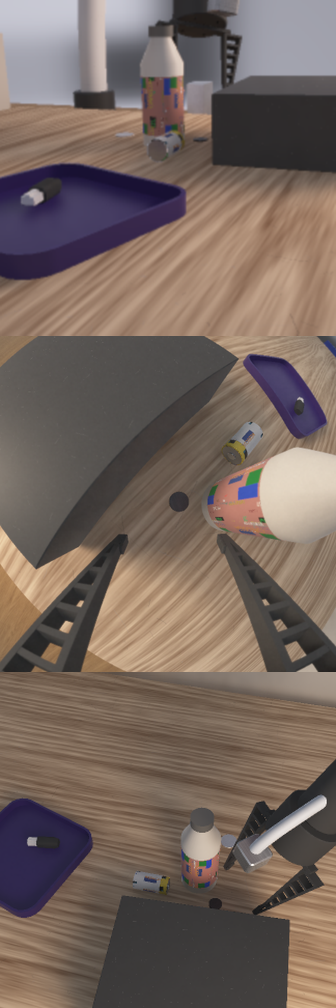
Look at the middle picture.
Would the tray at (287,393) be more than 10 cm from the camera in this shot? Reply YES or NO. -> YES
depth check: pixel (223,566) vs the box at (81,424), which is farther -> pixel (223,566)
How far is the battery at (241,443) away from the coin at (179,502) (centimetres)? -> 8.5
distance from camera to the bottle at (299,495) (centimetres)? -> 5.6
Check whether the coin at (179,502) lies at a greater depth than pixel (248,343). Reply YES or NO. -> NO
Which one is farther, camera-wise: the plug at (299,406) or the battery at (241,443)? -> plug
